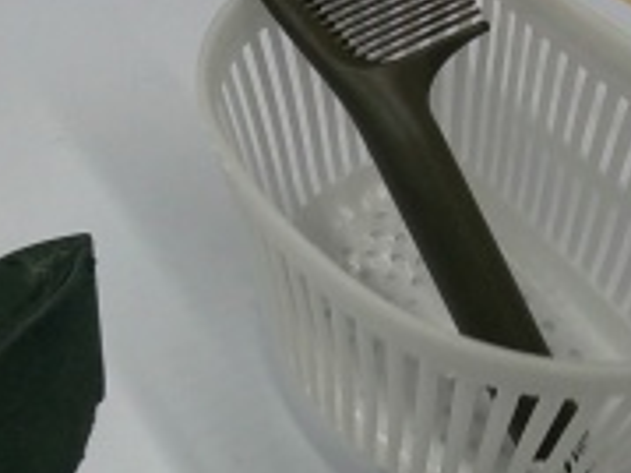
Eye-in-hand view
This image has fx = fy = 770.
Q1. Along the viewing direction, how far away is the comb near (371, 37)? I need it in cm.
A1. About 18.6 cm.

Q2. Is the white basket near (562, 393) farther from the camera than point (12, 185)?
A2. no

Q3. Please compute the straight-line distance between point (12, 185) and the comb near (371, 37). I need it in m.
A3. Approximately 0.165 m.

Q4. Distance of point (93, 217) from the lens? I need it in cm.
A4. Roughly 27.5 cm.

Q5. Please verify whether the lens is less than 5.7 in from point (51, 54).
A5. no

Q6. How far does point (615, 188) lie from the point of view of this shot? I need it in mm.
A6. Looks like 195 mm.

